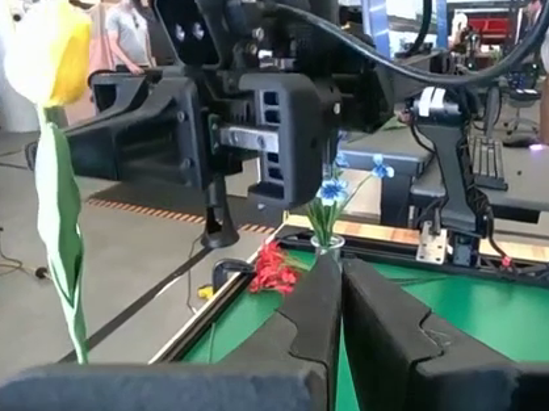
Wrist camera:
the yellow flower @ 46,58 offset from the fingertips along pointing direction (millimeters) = 88
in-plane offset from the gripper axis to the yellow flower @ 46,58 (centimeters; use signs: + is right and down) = -12, -5
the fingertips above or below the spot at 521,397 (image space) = above
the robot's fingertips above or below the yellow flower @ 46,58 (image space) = below
